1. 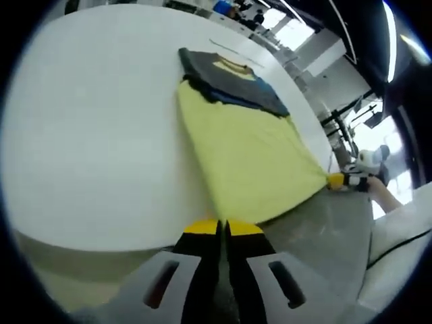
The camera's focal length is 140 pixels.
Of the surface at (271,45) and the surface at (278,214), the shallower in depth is the surface at (278,214).
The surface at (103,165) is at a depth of 0.115 m.
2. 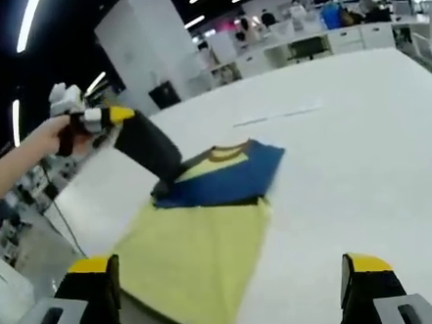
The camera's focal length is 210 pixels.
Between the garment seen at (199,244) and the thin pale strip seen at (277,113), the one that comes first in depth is the garment.
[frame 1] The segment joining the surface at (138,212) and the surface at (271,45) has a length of 3.320 m.
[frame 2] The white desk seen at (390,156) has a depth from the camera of 0.274 m.
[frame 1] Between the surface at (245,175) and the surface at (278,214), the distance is 0.076 m.
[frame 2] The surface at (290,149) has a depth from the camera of 0.442 m.
